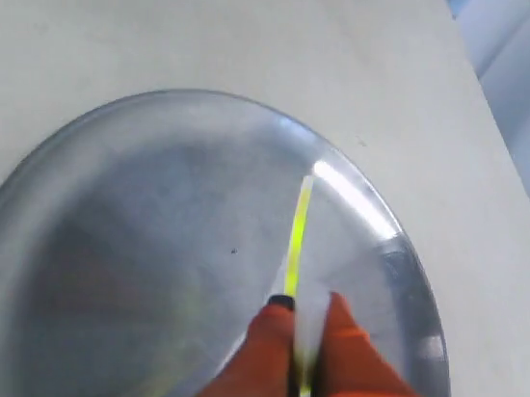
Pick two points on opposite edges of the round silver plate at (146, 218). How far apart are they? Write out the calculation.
Real size ~ 14.8 cm
Edge pixels: (190, 90), (219, 366)
Apparent size = sqrt((219 - 190)**2 + (366 - 90)**2) = 278 px
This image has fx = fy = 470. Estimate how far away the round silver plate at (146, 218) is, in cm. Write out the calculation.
Depth = focal length * real size / apparent size = 470 * 14.8 / 278 = 25.0 cm
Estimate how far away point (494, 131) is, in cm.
50.1
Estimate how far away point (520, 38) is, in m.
0.640
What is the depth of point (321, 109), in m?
0.351
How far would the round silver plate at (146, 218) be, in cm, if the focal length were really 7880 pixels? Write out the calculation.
Depth = focal length * real size / apparent size = 7880 * 14.8 / 278 = 419.5 cm
